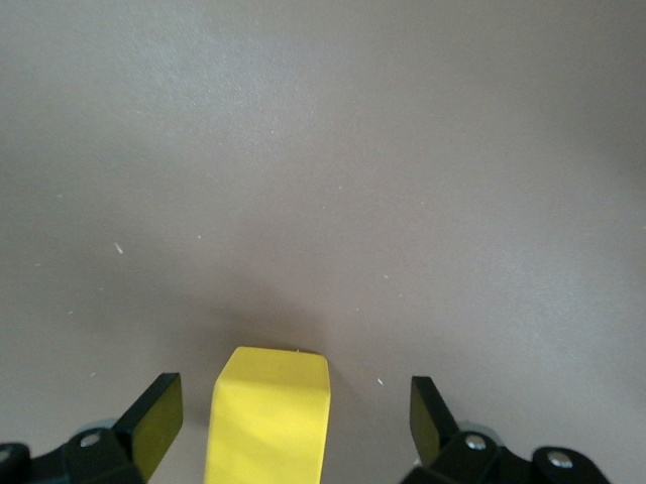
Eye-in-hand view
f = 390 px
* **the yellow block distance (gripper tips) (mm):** 15
